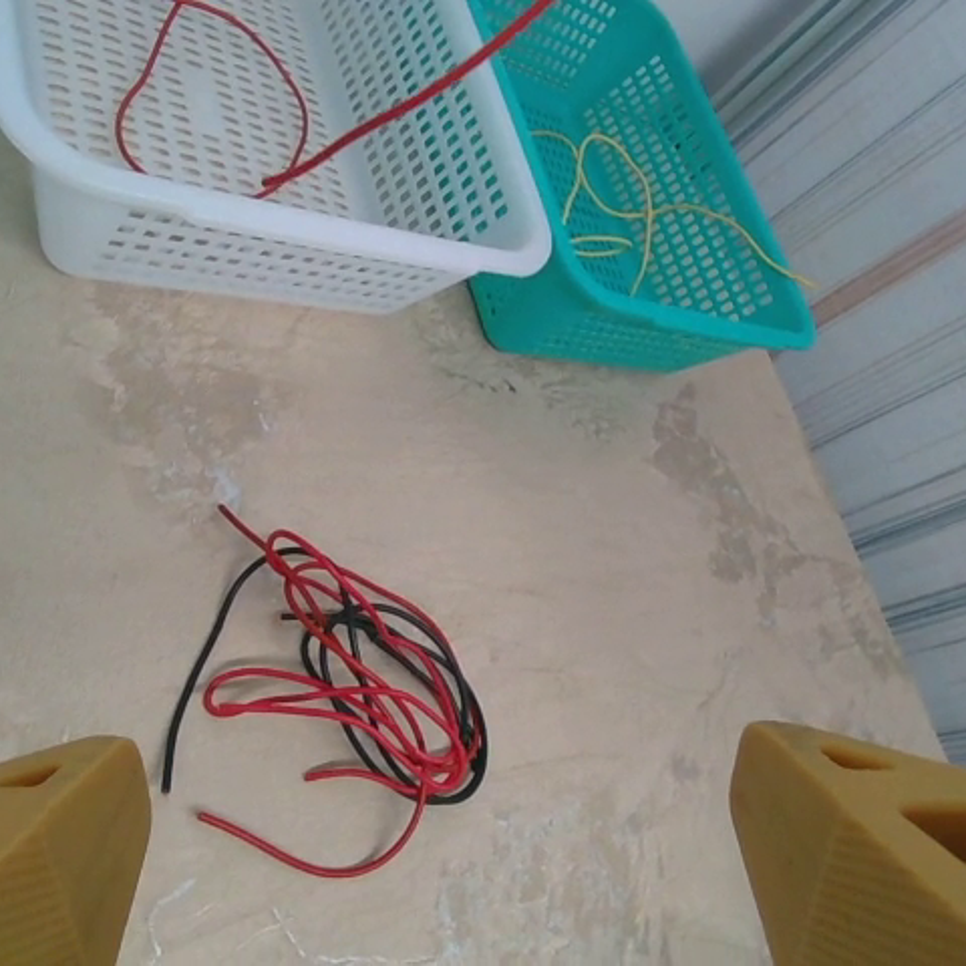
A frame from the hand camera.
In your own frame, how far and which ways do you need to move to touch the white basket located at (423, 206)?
The move is 0.006 m left, 0.013 m up and 0.416 m forward.
